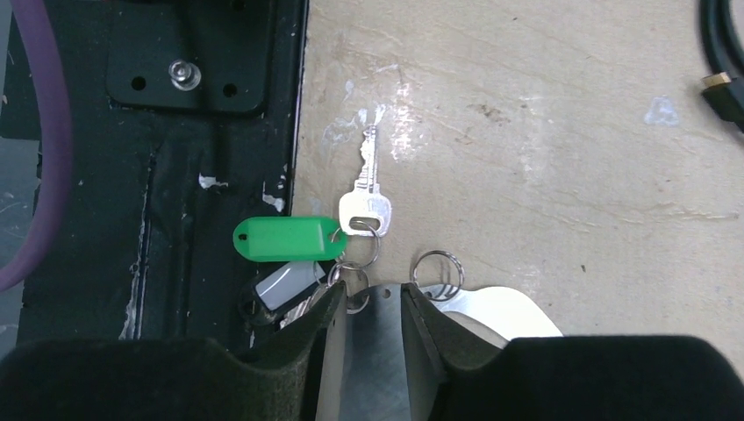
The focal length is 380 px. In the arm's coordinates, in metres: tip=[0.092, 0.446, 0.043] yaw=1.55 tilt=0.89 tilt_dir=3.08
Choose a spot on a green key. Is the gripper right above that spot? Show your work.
Green key: pixel (272, 239)
Going straight down, the gripper lands at: (371, 276)
Gap right in the image ≈ -0.043 m
Gap up in the image ≈ 0.017 m
Image right, in the arm's axes = (cos(yaw), sin(yaw)) = (cos(1.55), sin(1.55)) = (0.021, 1.000)
Image up, in the arm's axes = (-sin(yaw), cos(yaw)) = (-1.000, 0.021)
Move = gap right × image right + gap up × image up = -0.043 × (0.021, 1.000) + 0.017 × (-1.000, 0.021) = (-0.018, -0.043) m
Goal = tip + move = (0.092, 0.446) + (-0.018, -0.043) = (0.074, 0.403) m
Distance to move = √((-0.018)² + (-0.043)²) = 0.047 m
Lined up (within 0.02 m)? 0.047 ≥ 0.02, so no
